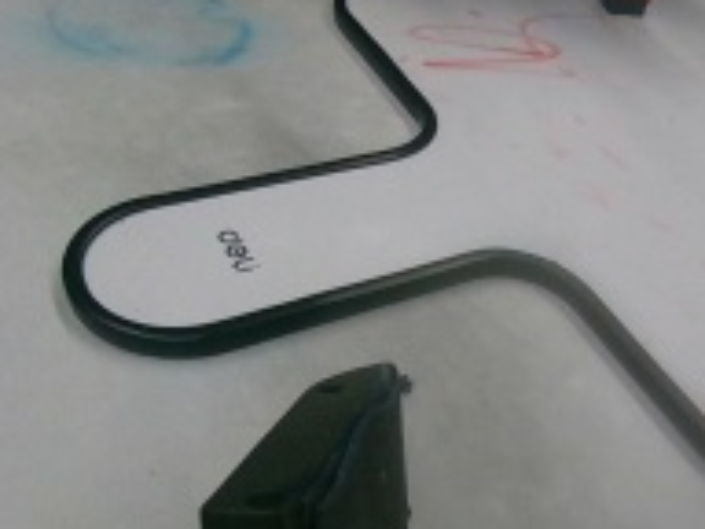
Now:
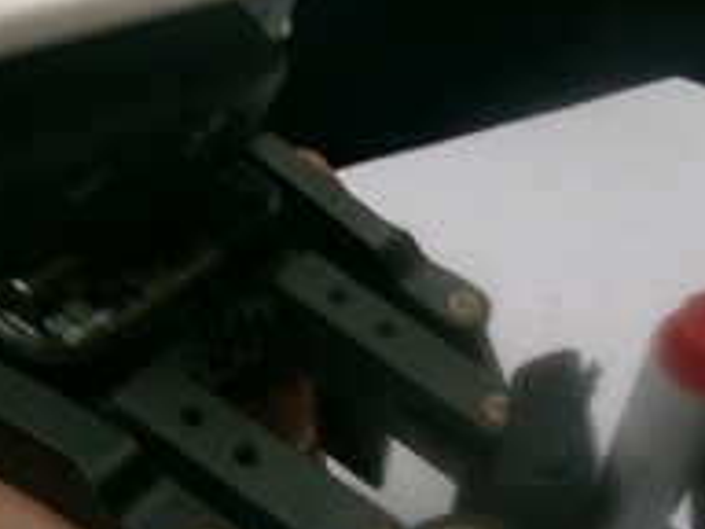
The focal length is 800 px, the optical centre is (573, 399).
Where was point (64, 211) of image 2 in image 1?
out of view
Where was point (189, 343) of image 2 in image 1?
out of view
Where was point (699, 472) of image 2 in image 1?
on the gripper
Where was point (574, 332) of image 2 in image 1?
out of view
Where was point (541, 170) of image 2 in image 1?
out of view
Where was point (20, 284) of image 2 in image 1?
out of view
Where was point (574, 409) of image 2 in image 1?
on the gripper
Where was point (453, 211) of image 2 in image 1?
out of view
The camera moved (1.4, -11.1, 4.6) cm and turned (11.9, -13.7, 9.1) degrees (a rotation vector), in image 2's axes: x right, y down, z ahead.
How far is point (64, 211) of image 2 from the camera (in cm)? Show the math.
Match in image 1: out of view, so can't triangulate
Estimated depth ≈ 9.8 cm
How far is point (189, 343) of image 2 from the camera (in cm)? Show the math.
Match in image 1: out of view, so can't triangulate
Estimated depth ≈ 12.1 cm
